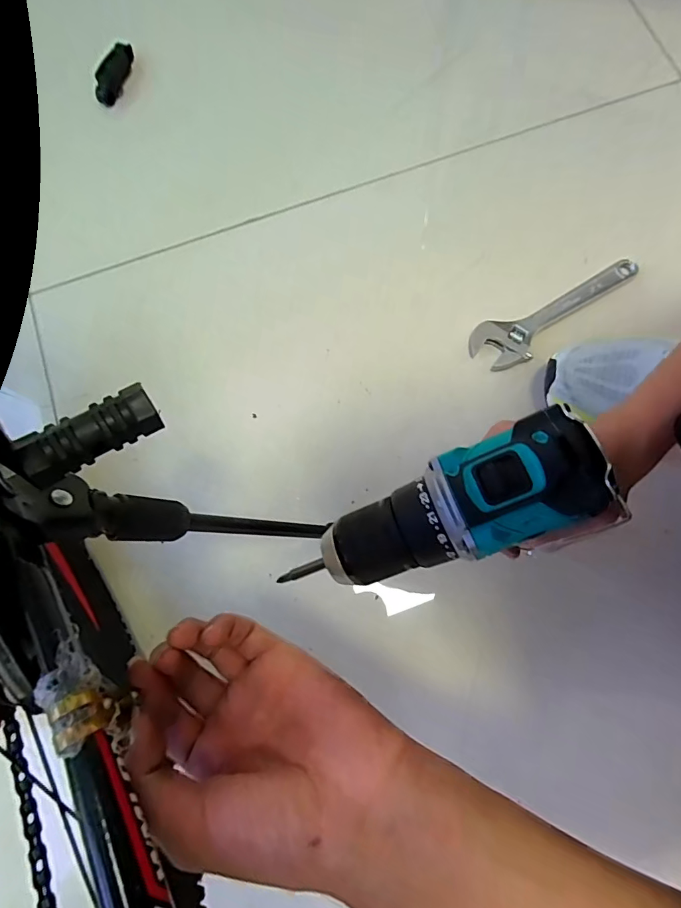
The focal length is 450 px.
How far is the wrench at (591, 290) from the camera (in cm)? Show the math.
Edge pixels: (468, 350), (637, 274)
Real span across the view ≈ 19.1 cm
Span in pixels = sqrt((637 - 468)^2 + (350 - 274)^2) = 185 px
Depth = focal length * real span / span in pixels = 450 * 19.1 / 185 = 46.5 cm
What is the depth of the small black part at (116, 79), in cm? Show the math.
Edge pixels: (128, 43), (102, 105)
Real span across the view ≈ 8.1 cm
Span in pixels = sqrt((128 - 102)^2 + (105 - 43)^2) = 67 px
Depth = focal length * real span / span in pixels = 450 * 8.1 / 67 = 54.4 cm
